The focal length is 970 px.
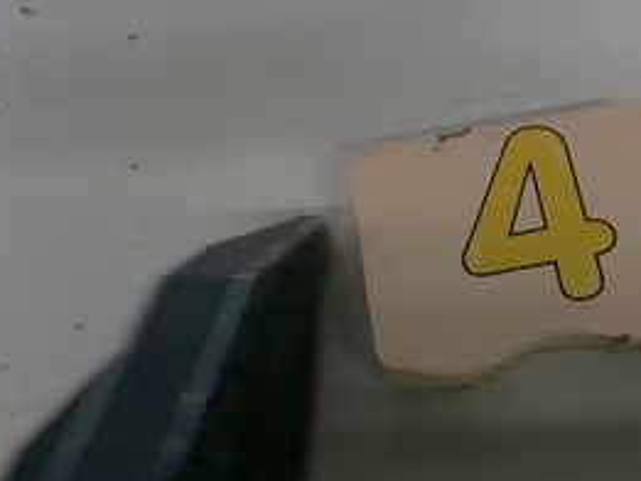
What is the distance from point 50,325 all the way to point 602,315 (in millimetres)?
56

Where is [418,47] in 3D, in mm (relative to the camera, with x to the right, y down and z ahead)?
(12, -23, 115)

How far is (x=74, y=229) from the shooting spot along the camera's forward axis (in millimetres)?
111

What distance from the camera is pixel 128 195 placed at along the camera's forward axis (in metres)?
0.111

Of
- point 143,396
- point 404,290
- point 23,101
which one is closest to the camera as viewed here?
point 143,396

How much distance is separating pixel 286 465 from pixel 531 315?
27 millimetres

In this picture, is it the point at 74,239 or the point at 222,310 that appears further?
the point at 74,239

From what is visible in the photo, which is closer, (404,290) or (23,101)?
(404,290)

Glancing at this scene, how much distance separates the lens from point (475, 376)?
9.3 cm

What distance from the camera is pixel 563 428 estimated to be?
0.300 ft

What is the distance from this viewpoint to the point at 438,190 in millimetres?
101

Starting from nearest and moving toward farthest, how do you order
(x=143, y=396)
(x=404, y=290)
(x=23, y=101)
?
(x=143, y=396)
(x=404, y=290)
(x=23, y=101)

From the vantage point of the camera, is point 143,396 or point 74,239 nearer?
point 143,396

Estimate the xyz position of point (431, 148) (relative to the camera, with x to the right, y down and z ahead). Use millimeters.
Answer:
(12, -10, 104)

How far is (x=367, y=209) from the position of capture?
0.333ft

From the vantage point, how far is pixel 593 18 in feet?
0.369

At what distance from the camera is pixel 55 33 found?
0.125 meters

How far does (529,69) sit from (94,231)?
0.171ft

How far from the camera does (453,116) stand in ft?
0.358

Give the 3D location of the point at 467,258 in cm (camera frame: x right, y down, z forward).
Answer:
(1.5, 0.2, 9.7)
